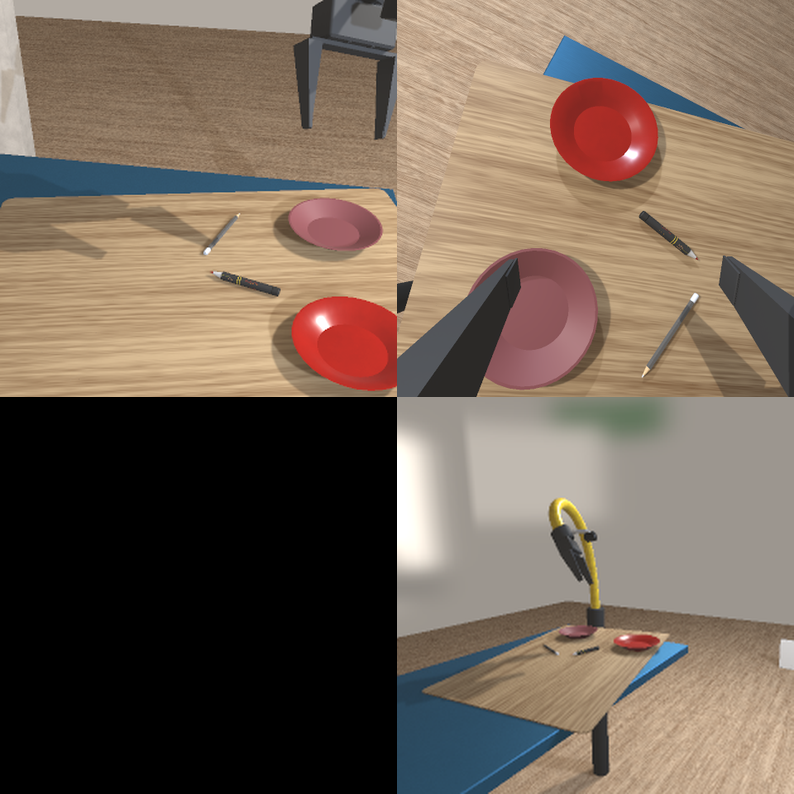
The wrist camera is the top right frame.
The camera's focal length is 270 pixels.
**In which direction and by how much should the end effector translate sideways to align with the pencil at (670, 333) in m?**
right by 0.077

**In which direction and by how much should the end effector translate sideways to align with the plate at (543, 320) in m?**
left by 0.074

**Give the depth of the pencil at (670, 333) relative to the camera. In m, please. Digits only.**
0.333

**if the hand moves 0.08 m straight ahead, does it still fall short of the plate at (543, 320)**
yes

**In the gripper frame, how far must I translate up or down so I'm aligned with the pencil at (670, 333) in m?**
down by 0.183

